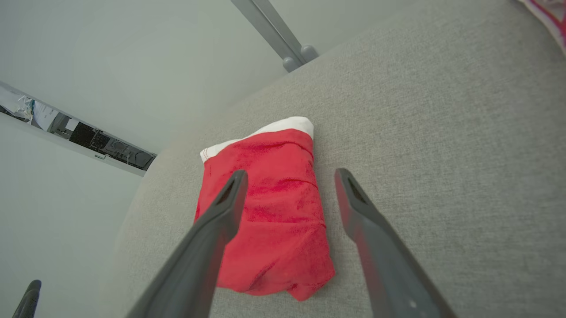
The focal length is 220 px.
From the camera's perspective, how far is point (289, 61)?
0.674 m

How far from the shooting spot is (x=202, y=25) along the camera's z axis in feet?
1.992

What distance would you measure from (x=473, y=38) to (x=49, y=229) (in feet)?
4.004

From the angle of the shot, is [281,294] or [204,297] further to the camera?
[281,294]

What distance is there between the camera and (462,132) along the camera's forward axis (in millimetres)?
150

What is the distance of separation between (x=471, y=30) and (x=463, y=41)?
13 millimetres

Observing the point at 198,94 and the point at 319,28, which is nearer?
the point at 319,28

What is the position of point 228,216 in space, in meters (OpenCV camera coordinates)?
(-0.021, 0.022, 0.083)

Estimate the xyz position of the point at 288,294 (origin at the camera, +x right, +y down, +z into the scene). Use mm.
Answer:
(4, 112, 179)

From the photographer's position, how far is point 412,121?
17.6cm

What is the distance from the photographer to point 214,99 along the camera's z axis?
856 millimetres

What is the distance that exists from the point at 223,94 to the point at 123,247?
22.96 inches

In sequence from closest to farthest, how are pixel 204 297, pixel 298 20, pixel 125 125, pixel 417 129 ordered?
pixel 204 297, pixel 417 129, pixel 298 20, pixel 125 125

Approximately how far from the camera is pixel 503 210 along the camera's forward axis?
11.9 cm

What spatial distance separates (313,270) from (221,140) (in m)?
0.288

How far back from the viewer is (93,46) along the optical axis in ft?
2.259

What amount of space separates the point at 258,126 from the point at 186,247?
26.7 centimetres

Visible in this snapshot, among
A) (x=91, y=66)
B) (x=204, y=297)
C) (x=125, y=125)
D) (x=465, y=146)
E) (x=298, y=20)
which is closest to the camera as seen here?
(x=204, y=297)

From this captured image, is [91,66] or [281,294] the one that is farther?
[91,66]

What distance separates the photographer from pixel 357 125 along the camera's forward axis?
0.684 ft

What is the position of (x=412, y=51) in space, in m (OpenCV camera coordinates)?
(0.128, -0.106, 0.211)

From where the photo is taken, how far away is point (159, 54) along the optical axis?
27.52 inches

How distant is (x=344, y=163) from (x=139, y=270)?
398 millimetres
